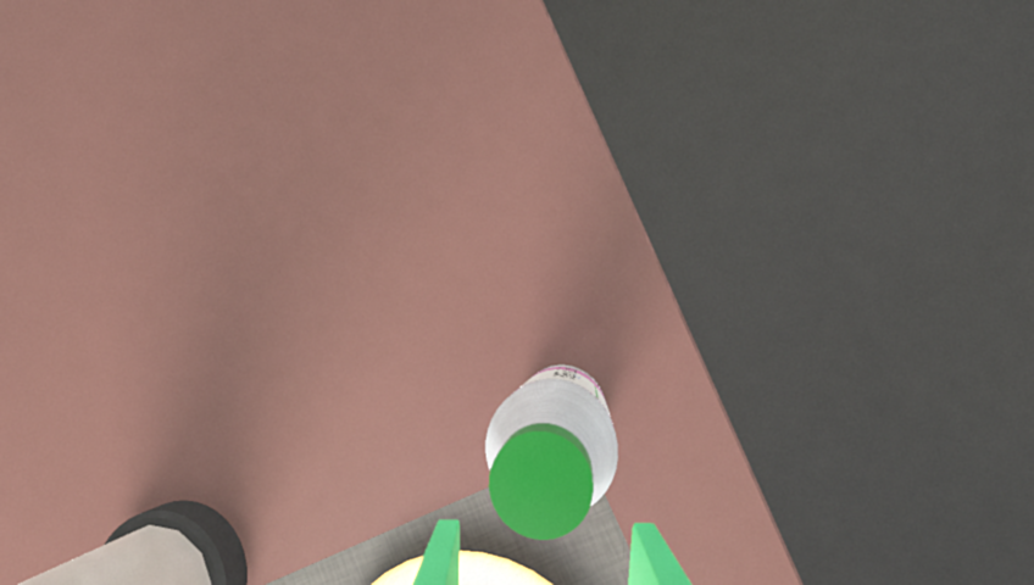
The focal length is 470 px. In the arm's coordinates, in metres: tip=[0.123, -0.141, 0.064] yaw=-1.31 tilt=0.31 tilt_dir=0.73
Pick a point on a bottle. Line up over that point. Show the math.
Bottle: pixel (549, 455)
Where the gripper would land: (553, 504)
Gap right in the picture ≈ -0.001 m
Gap up in the picture ≈ 0.014 m
Picture right, in the arm's axes = (cos(yaw), sin(yaw)) = (cos(-1.31), sin(-1.31)) = (0.258, -0.966)
Picture up, in the arm's axes = (-sin(yaw), cos(yaw)) = (0.966, 0.258)
Move = gap right × picture right + gap up × picture up = -0.001 × (0.258, -0.966) + 0.014 × (0.966, 0.258) = (0.013, 0.005) m
Goal = tip + move = (0.123, -0.141) + (0.013, 0.005) = (0.136, -0.136) m
Distance to move = √(0.013² + 0.005²) = 0.014 m
Lined up before moving (within 0.02 m)? 0.014 < 0.02, so yes
